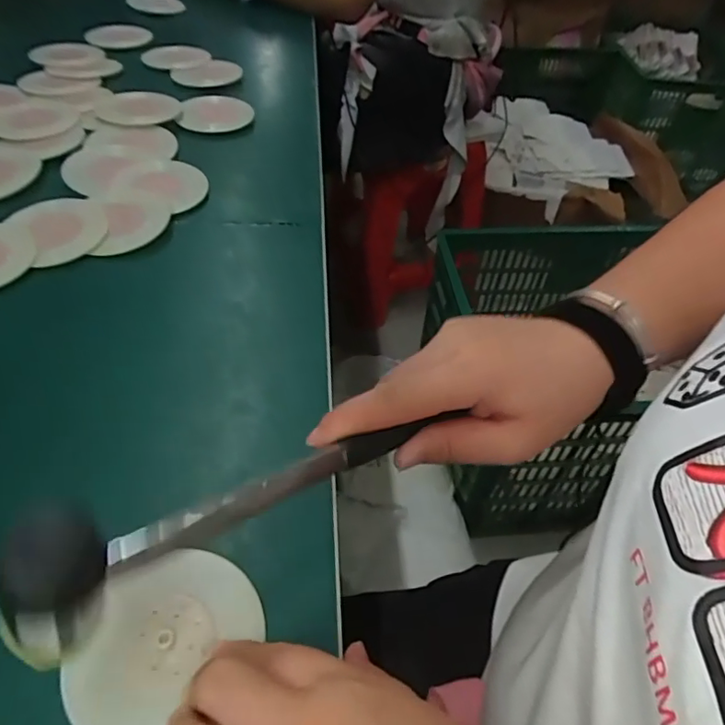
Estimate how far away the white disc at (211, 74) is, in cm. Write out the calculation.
Edges: (172, 80), (242, 68)
True span ≈ 9.2 cm
Span in pixels = √((242 - 172)² + (80 - 68)²) = 71 px
Focal length ≈ 540 px
Distance from the camera = focal length × true span / span in pixels = 540 × 9.2 / 71 = 70.0 cm
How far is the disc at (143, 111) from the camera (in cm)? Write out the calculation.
Edges: (94, 108), (181, 108)
True span ≈ 9.7 cm
Span in pixels = 181 - 94 = 87 px
Distance from the camera = focal length × true span / span in pixels = 540 × 9.7 / 87 = 60.2 cm
